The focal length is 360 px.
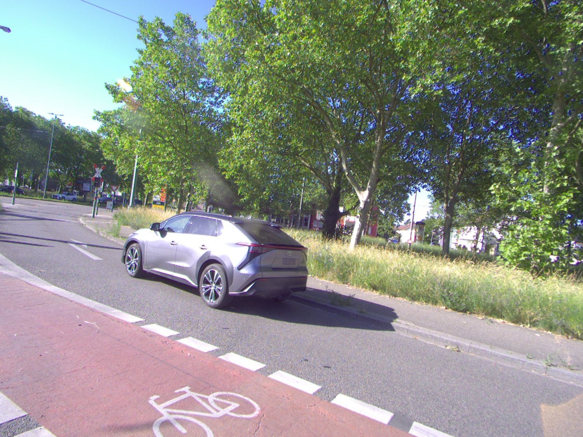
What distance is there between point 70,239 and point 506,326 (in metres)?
14.6

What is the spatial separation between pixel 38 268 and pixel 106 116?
17.4m

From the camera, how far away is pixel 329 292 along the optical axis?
7.60 metres

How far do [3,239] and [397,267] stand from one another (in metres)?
11.9

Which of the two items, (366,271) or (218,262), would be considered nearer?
(218,262)

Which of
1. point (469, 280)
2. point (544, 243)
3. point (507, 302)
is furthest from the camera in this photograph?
point (544, 243)

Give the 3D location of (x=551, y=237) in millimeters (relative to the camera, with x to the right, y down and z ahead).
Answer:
(8420, 608, 11562)

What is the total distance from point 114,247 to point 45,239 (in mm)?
2264

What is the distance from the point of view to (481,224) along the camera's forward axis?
160 ft

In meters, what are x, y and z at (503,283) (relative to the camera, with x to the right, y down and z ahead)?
(5.45, 1.60, 9.16)

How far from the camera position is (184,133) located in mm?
27179

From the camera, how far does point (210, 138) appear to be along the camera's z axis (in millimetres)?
29532

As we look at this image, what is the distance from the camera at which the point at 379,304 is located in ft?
25.9

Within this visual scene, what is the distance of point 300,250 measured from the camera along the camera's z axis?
620cm

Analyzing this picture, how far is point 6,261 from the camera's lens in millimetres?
7866

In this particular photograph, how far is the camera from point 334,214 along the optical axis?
31105 millimetres

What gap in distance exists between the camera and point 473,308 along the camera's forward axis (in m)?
7.79

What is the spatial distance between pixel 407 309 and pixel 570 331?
292 cm

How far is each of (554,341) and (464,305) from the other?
1685mm

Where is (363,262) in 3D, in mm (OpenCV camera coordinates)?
(2056, 1207, 10189)

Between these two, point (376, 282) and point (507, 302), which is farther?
point (376, 282)

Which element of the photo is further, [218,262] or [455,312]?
[455,312]

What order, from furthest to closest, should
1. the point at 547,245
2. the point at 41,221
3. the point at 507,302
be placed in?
the point at 41,221
the point at 547,245
the point at 507,302
